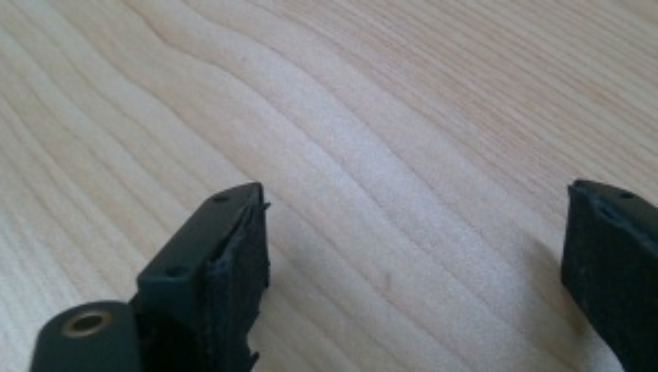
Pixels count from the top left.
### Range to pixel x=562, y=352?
about 95 mm

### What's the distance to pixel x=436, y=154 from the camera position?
about 120 mm

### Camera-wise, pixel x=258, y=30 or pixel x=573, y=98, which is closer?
pixel x=573, y=98

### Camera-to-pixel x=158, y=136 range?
about 130 mm

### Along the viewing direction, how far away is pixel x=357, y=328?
about 101 mm

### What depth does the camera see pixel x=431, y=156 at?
about 120 mm

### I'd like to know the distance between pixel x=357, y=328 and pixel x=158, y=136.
about 71 mm

